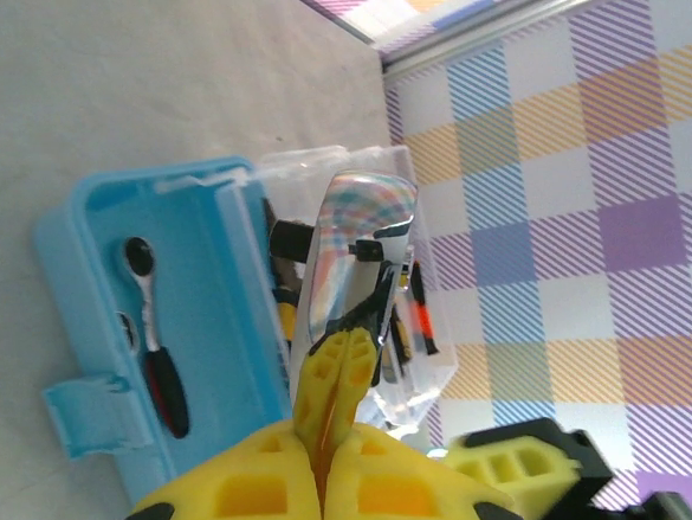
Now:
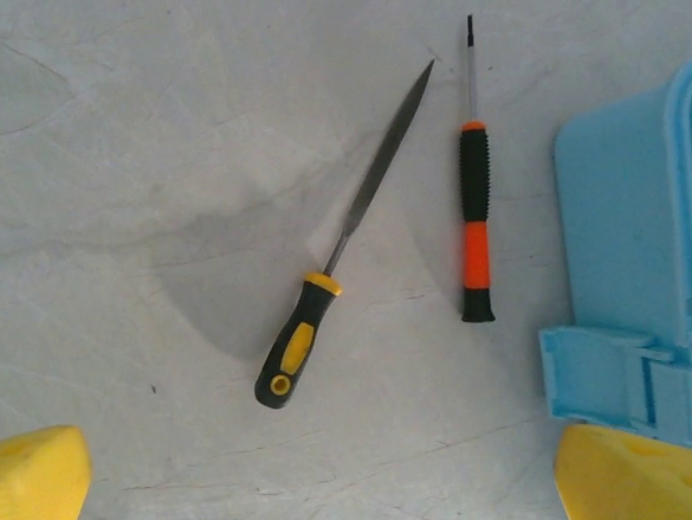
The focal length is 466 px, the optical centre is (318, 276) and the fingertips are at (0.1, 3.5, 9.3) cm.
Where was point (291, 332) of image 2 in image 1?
out of view
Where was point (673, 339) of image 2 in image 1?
[118, 373]
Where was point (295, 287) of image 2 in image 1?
out of view
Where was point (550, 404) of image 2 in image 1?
[66, 450]
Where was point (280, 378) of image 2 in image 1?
out of view
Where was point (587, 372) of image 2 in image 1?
[85, 414]
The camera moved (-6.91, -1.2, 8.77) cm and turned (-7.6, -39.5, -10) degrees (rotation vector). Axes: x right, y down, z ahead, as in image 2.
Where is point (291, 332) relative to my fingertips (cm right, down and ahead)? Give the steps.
In image 1: out of view, so can't triangulate
Depth by eye ≈ 20.0 cm
Right of the camera = (x − centre x) × depth ÷ focal length = (291 − 318) × 20.0 ÷ 466 = -1.2 cm
Down from the camera = (y − centre y) × depth ÷ focal length = (332 − 276) × 20.0 ÷ 466 = 2.4 cm
From the fingertips = (right, down, depth) − fingertips = (-1.2, 2.4, 20.0) − (0.1, 3.5, 9.3) = (-1.3, -1.1, 10.7) cm
Between the fingers? no
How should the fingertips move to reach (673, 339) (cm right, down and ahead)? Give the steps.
In image 1: (118, 373)
Lens distortion: small
With the camera's turn undone = (118, 373) rotated by (7.6, 39.5, 10) degrees = (446, 299)
Disparity in x = 446 − 673 = -227 px
Pixels from centre = 446 − 318 = 128 px
Depth = (focal length × move right − pixels from centre × move ahead) ÷ disparity = (466 × (-6.91) − 128 × 8.77) ÷ (-227) = (-3220.06 − 1122.56) ÷ (-227) = -4342.62 ÷ (-227) = 19.1 cm
Right of the camera ≈ 14.8 cm
Down from the camera ≈ 2.6 cm
From the fingertips = (right, down, depth) − fingertips = (14.8, 2.6, 19.1) − (0.1, 3.5, 9.3) = (14.7, -0.9, 9.8) cm
Between the fingers? no
